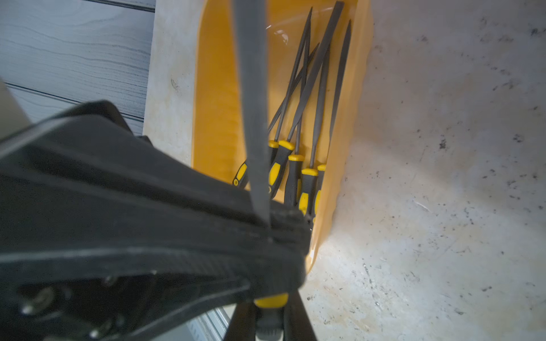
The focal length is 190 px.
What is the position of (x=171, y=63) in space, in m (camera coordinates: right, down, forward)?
(-0.193, -0.210, 0.378)

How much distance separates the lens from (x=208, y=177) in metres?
0.051

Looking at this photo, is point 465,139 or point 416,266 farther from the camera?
point 416,266

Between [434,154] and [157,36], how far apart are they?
0.518m

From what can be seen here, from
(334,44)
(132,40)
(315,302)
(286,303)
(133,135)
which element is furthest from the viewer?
(132,40)

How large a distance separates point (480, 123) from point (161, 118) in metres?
0.489

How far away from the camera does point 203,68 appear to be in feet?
0.661

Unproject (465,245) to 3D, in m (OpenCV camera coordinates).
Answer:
(0.139, 0.045, 0.135)

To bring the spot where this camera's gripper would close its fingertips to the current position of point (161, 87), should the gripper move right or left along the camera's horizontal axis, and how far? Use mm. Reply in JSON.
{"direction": "left", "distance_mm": 233}

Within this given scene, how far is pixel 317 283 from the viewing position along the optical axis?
21.1cm

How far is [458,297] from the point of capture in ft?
0.458

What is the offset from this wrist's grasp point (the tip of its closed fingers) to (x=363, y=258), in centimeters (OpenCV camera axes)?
(8.7, 2.0, 8.4)

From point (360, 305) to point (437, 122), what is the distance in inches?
6.43

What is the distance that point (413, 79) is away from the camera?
145 millimetres

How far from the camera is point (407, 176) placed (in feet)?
0.499

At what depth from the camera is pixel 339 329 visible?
199mm

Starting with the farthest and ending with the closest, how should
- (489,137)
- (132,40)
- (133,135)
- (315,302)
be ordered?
(132,40) > (315,302) > (489,137) > (133,135)

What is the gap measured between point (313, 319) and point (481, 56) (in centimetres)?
25.7

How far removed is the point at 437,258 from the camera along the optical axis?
0.145 metres

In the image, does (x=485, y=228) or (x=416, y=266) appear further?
(x=416, y=266)

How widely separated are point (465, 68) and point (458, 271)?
0.435 feet

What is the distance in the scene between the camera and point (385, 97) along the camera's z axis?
156 millimetres

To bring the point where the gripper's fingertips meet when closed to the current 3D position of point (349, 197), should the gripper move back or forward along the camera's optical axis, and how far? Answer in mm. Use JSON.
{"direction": "forward", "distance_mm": 86}

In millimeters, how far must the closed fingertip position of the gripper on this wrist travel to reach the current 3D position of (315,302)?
153

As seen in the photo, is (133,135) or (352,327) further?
(352,327)

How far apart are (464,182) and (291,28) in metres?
0.199

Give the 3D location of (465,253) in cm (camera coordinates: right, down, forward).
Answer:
(13.9, 5.1, 13.6)
